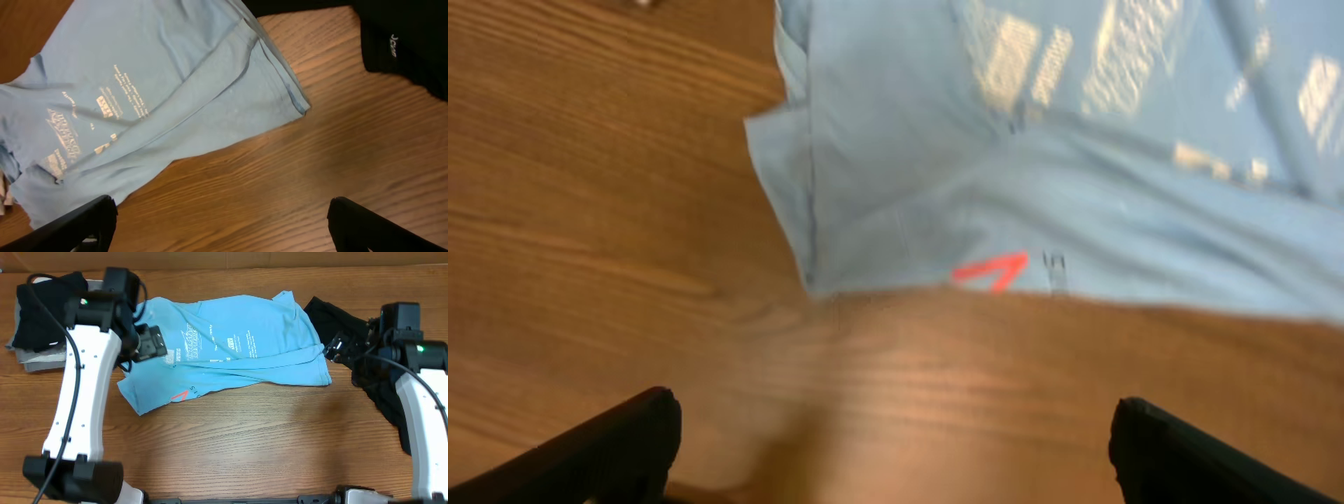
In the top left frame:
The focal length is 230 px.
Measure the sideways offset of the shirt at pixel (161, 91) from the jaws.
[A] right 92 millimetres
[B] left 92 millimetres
[B] left 92 millimetres
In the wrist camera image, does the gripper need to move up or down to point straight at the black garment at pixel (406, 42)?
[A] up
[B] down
[A] up
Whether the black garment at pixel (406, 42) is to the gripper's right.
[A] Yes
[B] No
[A] Yes
